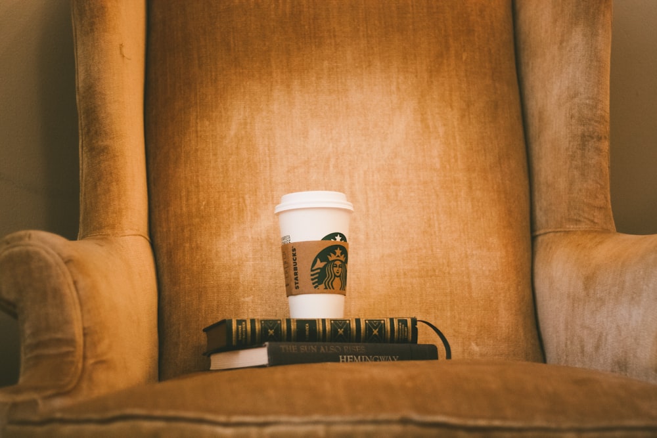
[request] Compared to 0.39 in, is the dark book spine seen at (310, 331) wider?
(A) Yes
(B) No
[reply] A
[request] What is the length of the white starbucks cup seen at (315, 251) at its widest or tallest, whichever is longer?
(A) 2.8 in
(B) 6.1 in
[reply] B
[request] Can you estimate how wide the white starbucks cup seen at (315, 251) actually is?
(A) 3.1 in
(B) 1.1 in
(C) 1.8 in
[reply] A
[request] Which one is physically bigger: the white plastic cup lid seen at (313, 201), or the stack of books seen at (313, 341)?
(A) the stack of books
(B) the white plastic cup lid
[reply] A
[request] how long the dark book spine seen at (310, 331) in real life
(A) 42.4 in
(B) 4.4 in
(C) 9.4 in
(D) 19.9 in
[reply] C
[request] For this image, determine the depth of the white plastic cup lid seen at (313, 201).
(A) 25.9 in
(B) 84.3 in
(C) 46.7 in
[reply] C
